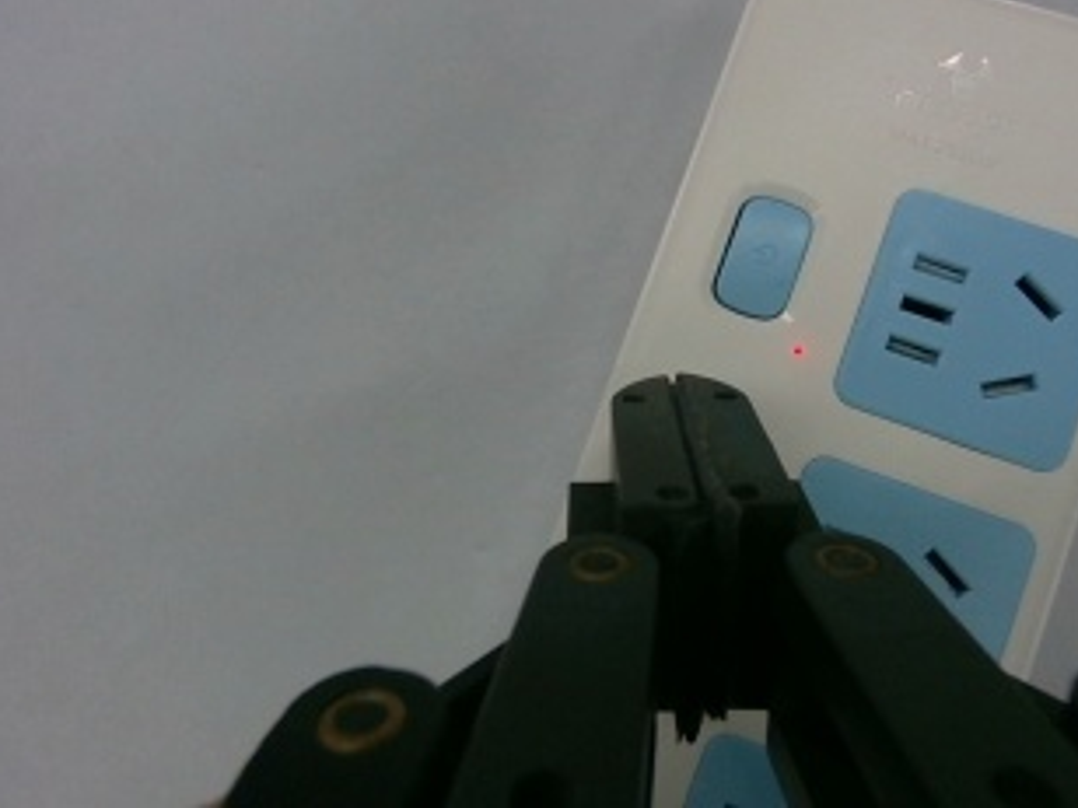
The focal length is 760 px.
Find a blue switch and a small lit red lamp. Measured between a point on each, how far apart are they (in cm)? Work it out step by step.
Blue switch: pixel (764, 260), depth: about 11.5 cm
Small lit red lamp: pixel (799, 348), depth: about 11.3 cm
Difference in the image plane: about 1.4 cm
Depth difference = 11.5 - 11.3 = 0.2 cm
Total distance = sqrt(difference in the image plane^2 + depth difference^2) = sqrt(1.4^2 + 0.2^2) = 1.4 cm
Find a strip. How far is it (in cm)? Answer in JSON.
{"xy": [922, 127], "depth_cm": 11.4}
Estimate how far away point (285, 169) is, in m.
0.15
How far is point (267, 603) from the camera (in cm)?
14.6
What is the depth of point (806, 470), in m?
0.11
